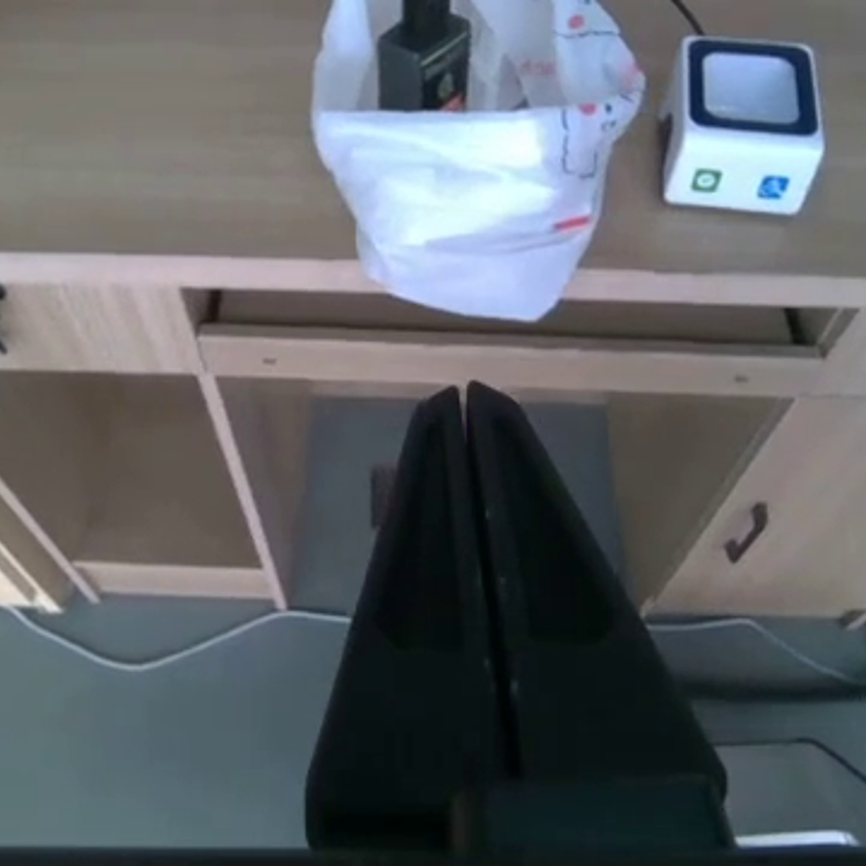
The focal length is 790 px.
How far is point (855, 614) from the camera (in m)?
1.119
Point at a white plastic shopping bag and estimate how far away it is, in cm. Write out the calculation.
Pixel: (472, 188)
Edges: (323, 159), (607, 159)
Span in the image = 607 - 323 = 284 px
True span ≈ 18.4 cm
Depth = focal length · true span / span in the image = 790 · 18.4 / 284 = 51.2 cm
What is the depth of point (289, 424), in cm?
108.3
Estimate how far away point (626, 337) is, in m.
0.628
